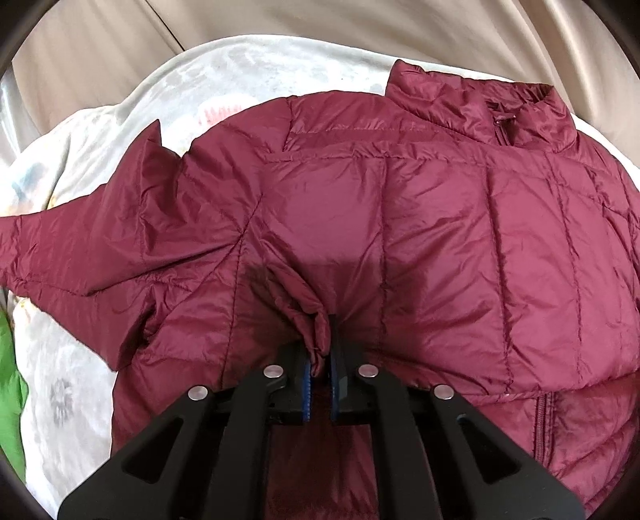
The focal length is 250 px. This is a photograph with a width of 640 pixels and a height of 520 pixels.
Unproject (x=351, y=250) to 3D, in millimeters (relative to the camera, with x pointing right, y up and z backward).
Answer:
(15, 6, -119)

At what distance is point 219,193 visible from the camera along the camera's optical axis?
145 millimetres

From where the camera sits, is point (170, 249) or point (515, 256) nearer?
point (515, 256)

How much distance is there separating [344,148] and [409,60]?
10.35 inches

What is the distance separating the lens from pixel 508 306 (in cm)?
9.5

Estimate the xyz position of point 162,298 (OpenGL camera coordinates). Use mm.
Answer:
(-88, -20, -117)

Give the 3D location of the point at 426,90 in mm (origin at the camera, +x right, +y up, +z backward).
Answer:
(97, 156, -168)

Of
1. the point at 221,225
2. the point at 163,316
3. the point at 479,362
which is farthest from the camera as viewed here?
the point at 221,225

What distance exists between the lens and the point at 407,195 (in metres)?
0.124

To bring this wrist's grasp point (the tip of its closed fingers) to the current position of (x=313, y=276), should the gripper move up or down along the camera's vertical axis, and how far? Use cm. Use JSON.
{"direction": "up", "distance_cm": 2.8}

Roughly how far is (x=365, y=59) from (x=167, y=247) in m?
0.329

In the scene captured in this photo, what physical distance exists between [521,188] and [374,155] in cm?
10.5

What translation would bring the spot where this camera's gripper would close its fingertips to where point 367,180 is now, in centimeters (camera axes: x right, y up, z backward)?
(2.8, 8.1, -0.3)

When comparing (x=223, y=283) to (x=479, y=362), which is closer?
(x=479, y=362)

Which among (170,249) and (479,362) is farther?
(170,249)

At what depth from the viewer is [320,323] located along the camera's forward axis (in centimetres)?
10.1

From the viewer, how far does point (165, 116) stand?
244 mm

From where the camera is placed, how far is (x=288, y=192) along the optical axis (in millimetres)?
139

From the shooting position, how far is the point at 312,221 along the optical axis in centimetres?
12.9

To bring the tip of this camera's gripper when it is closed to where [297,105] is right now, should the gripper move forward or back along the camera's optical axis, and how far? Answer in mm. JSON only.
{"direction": "forward", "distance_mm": 44}

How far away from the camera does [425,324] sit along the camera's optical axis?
101mm

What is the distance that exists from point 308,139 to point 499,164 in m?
0.137

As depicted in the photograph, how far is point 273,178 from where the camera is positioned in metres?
0.145

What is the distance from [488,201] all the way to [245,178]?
15.2cm

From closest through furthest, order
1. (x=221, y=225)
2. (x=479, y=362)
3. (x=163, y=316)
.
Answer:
1. (x=479, y=362)
2. (x=163, y=316)
3. (x=221, y=225)

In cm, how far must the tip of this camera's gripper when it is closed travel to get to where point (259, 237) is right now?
5.9

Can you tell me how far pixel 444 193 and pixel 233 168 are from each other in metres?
0.133
